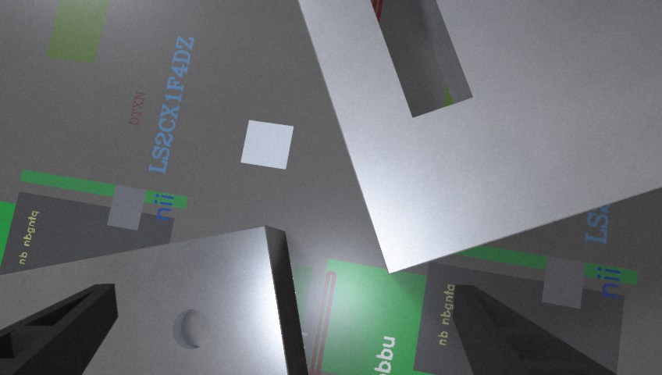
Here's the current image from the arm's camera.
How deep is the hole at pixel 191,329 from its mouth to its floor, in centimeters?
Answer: 0.9
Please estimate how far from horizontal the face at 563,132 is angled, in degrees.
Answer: 0
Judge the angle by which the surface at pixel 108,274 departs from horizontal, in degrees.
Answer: 0
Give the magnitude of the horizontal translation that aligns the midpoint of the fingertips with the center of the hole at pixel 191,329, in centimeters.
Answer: 6.3
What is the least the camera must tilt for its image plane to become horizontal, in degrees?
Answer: 11
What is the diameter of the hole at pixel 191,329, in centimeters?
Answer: 1.6
